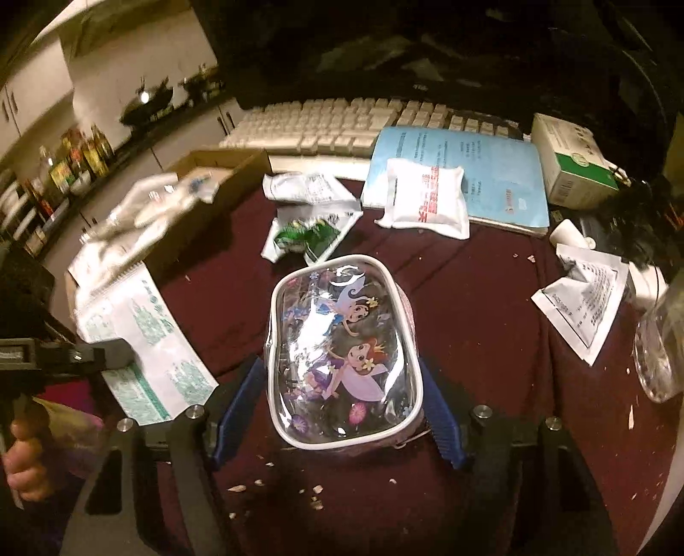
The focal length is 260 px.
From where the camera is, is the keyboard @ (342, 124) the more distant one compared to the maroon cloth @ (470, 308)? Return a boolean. True
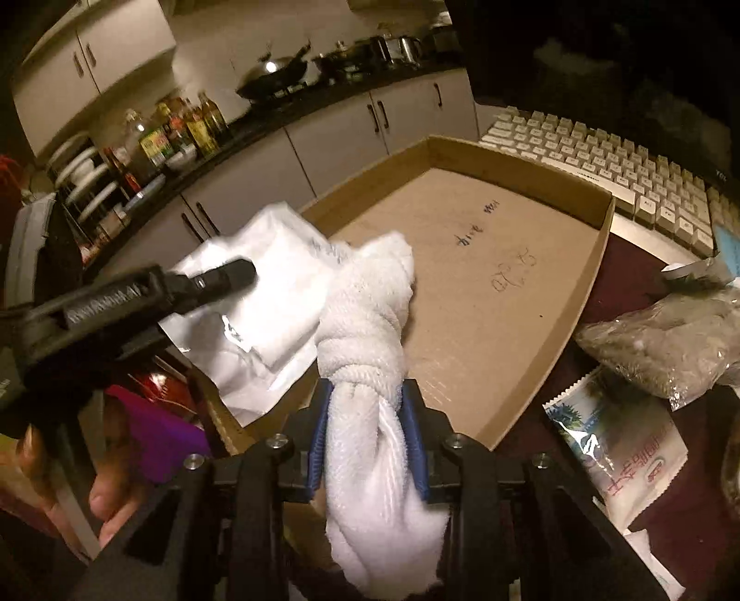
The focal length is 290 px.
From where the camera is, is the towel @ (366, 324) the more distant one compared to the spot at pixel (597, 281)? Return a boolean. False
